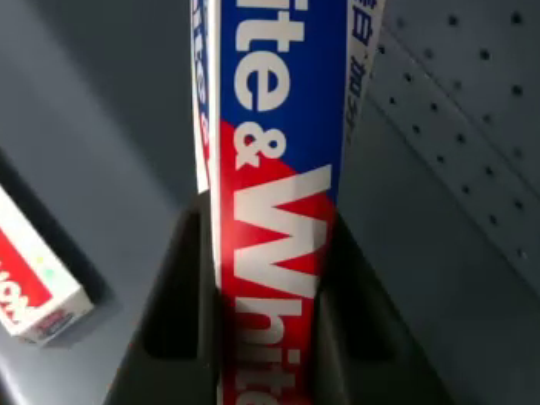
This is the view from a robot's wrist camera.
For this image, determine the depth of the spot at (453, 331). Answer in cm. Just the number.
=> 30.6
Give me the depth of the spot at (276, 270). Answer in cm. Just the number.
=> 8.5
What's the range from the camera to the spot at (486, 273)? Answer in cm. Just the number.
=> 32.7
In this picture, how far from the camera is the spot at (22, 123)? Answer in cm. Just the number.
=> 30.3
Which lies at the greater depth: the spot at (256, 188) or the spot at (411, 65)?
=> spot at (411, 65)
How far is it from the spot at (486, 273) over to the spot at (411, 65)? Answer in cm. Just the number.
=> 13.8
Determine whether the spot at (325, 168) is positioned at a distance of less than 20 cm from the camera. Answer yes or no.
=> Yes
